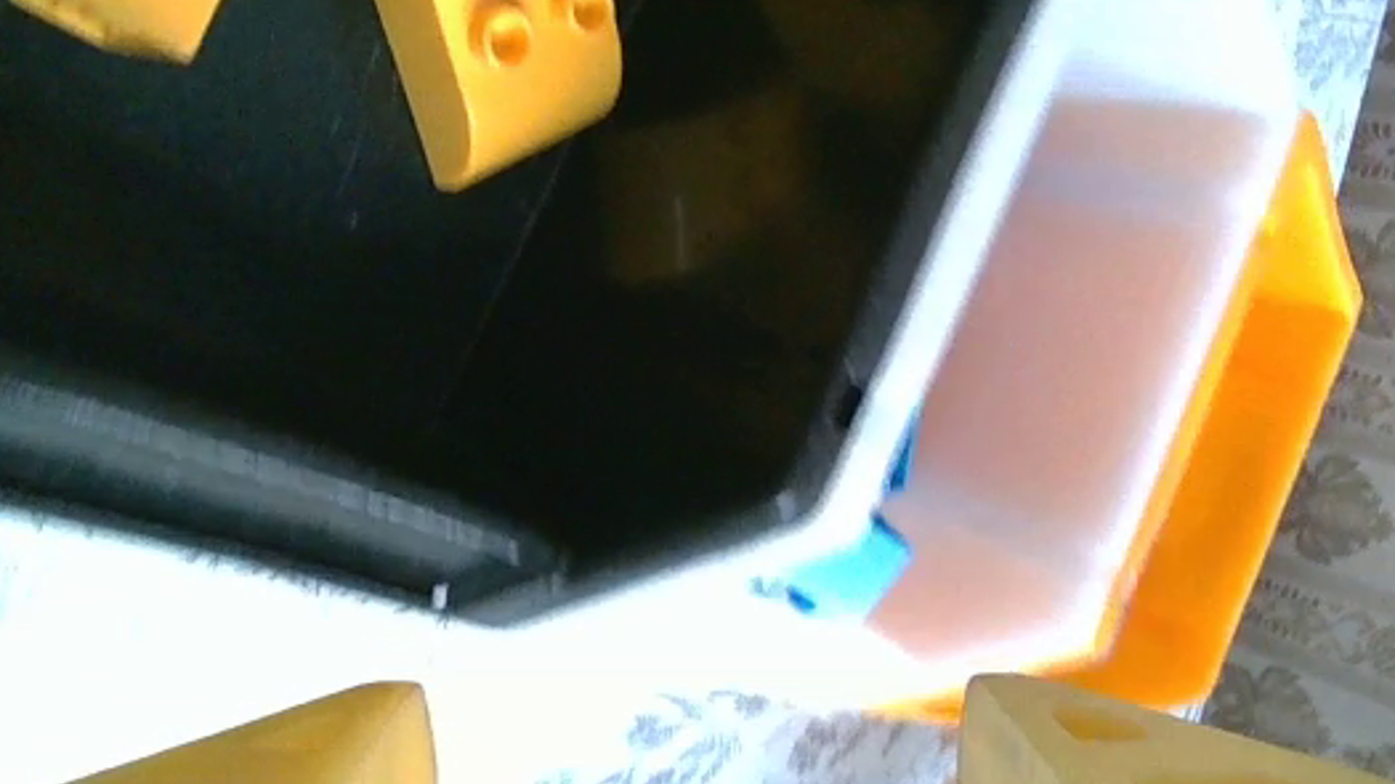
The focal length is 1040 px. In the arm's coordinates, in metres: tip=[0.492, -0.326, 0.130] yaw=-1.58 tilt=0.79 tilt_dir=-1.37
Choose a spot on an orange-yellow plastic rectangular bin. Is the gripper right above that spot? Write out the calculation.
Orange-yellow plastic rectangular bin: at (1295, 291)
Where the gripper would land: (364, 512)
Gap right in the picture ≈ 0.299 m
Gap up in the picture ≈ -0.023 m (as if seen from straight overhead; perspective puts the point's pixel above the landing spot)
Picture right, in the arm's axes = (cos(yaw), sin(yaw)) = (cos(-1.58), sin(-1.58)) = (-0.009, -1.000)
Picture up, in the arm's axes = (-sin(yaw), cos(yaw)) = (1.000, -0.009)
Move = gap right × picture right + gap up × picture up = 0.299 × (-0.009, -1.000) + (-0.023) × (1.000, -0.009) = (-0.026, -0.299) m
New position = tip + move = (0.492, -0.326) + (-0.026, -0.299) = (0.466, -0.625) m
Length of the move = √((-0.026)² + (-0.299)²) = 0.300 m
Lined up (within 0.02 m)? 0.300 ≥ 0.02, so no
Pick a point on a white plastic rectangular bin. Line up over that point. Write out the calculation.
White plastic rectangular bin: at (1003, 158)
Where the gripper would land: (364, 512)
Gap right in the picture ≈ 0.090 m
Gap up in the picture ≈ 0.040 m
Picture right, in the arm's axes = (cos(yaw), sin(yaw)) = (cos(-1.58), sin(-1.58)) = (-0.009, -1.000)
Picture up, in the arm's axes = (-sin(yaw), cos(yaw)) = (1.000, -0.009)
Move = gap right × picture right + gap up × picture up = 0.090 × (-0.009, -1.000) + 0.040 × (1.000, -0.009) = (0.039, -0.090) m
New position = tip + move = (0.492, -0.326) + (0.039, -0.090) = (0.531, -0.416) m
Length of the move = √(0.039² + (-0.090)²) = 0.098 m
Already lined up (within 0.02 m)? 0.098 ≥ 0.02, so no
